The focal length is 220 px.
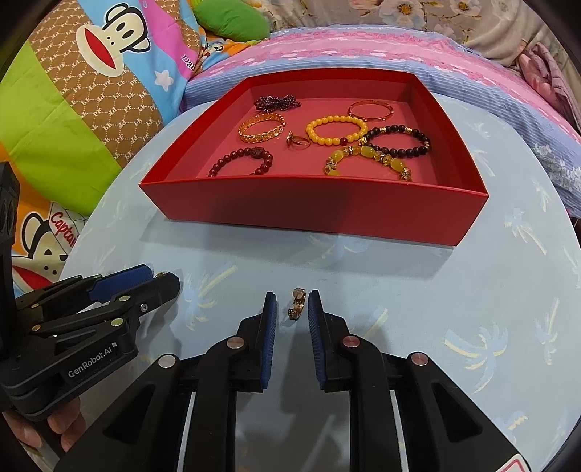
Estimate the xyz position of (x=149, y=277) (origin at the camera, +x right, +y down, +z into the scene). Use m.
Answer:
(-0.116, 0.027, 0.156)

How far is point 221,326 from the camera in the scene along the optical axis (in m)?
0.13

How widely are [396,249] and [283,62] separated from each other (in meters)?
0.42

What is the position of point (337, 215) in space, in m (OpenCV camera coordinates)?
(0.027, -0.017, 0.129)

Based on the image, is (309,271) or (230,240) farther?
(230,240)

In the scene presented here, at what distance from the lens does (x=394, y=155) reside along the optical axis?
0.17 m

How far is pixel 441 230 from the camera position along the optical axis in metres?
0.11

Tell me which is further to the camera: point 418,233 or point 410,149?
point 410,149

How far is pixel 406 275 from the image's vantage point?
12.4 centimetres

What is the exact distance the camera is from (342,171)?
0.18 m

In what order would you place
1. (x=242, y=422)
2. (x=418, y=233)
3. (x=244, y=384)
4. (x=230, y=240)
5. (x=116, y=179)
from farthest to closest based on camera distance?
(x=116, y=179), (x=230, y=240), (x=418, y=233), (x=242, y=422), (x=244, y=384)

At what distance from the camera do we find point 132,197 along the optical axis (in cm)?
23.7

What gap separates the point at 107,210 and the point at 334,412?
353 millimetres

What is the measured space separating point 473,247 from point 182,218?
23.2 cm

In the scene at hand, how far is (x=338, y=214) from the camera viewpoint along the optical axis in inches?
5.02

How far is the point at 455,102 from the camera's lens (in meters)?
0.23

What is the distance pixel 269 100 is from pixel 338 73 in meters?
0.10

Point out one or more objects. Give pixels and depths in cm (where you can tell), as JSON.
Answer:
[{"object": "gold chain bracelet", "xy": [261, 126]}, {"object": "ring", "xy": [297, 140]}, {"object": "small gold earring", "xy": [297, 303], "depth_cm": 12.5}, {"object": "dark red bead bracelet", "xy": [242, 160]}, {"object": "yellow bead bracelet", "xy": [336, 128]}]
